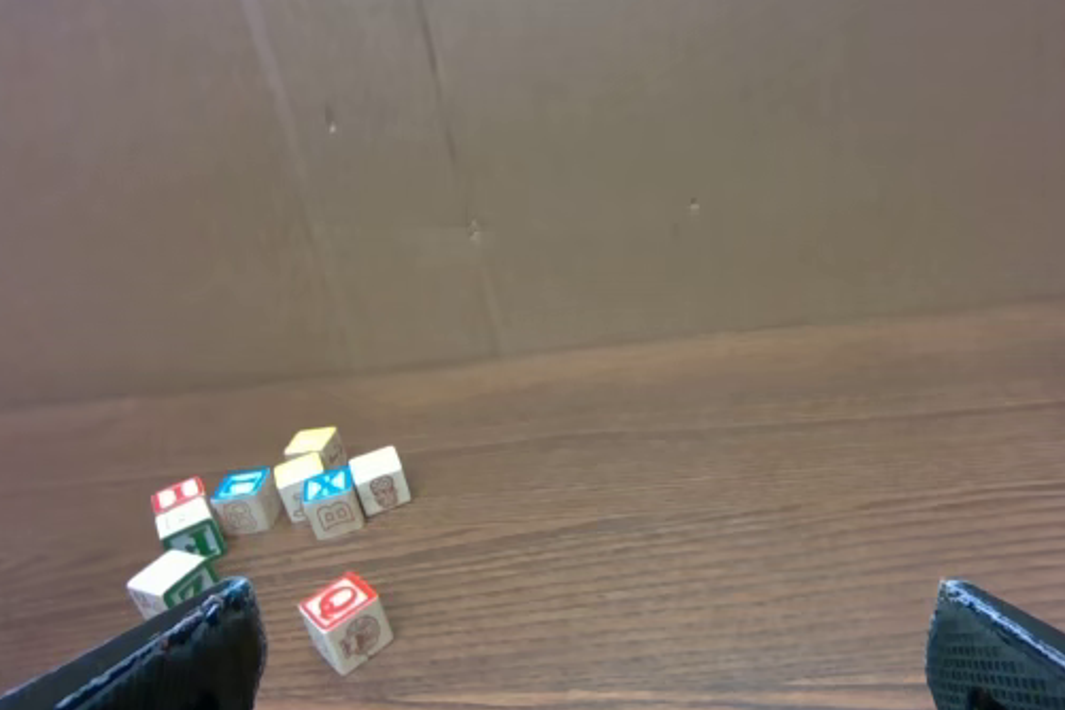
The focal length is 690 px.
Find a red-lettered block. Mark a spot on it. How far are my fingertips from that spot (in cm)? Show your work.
Where the fingertips would meet: at (589, 617), depth ≈ 9.5 cm
Red-lettered block: at (345, 613), depth ≈ 33.2 cm
Ahead = object depth - fingertip depth = 33.2 - 9.5 = 23.7 cm
Right of the fingertips ≈ -11.8 cm
Down from the fingertips ≈ 8.6 cm
Distance = √(ahead² + right² + down²) = √(23.7² + (-11.8)² + 8.6²) = 27.8 cm
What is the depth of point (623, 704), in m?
0.297
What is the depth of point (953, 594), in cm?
8.9
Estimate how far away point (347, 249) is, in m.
0.626
